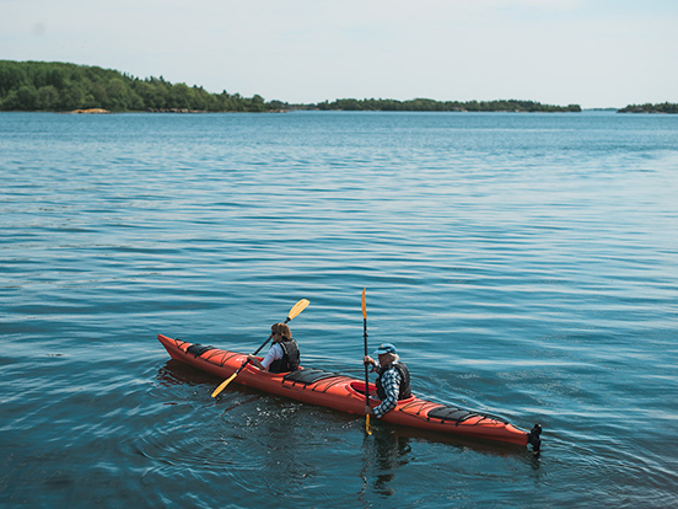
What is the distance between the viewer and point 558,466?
8582 millimetres

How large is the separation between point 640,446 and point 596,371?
2731 millimetres

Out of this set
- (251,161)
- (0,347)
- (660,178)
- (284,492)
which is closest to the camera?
(284,492)

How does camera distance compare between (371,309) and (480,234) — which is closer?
(371,309)

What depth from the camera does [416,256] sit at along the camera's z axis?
20.3 meters

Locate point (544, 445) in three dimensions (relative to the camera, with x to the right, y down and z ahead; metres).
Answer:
(2.62, 2.43, 9.12)

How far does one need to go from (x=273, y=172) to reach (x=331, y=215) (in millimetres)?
18082

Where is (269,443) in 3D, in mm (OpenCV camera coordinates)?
(-883, 2399, 9069)

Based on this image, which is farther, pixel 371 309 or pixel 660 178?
pixel 660 178

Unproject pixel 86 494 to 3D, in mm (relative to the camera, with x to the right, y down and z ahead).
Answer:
(-2760, 2625, 7773)

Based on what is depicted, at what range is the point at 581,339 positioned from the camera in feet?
43.7

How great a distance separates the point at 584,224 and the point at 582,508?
64.3 ft

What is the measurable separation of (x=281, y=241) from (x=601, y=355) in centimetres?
1151

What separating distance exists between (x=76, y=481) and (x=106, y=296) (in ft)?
26.0

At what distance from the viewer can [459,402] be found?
10.4 metres

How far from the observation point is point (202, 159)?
53958 millimetres

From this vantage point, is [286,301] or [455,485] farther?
[286,301]

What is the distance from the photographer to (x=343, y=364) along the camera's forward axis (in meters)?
12.0

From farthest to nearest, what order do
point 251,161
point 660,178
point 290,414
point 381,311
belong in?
1. point 251,161
2. point 660,178
3. point 381,311
4. point 290,414

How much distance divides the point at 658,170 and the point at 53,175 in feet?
126

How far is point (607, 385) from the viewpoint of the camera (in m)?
11.2

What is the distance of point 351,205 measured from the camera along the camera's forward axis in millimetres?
29820

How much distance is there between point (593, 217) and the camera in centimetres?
2756
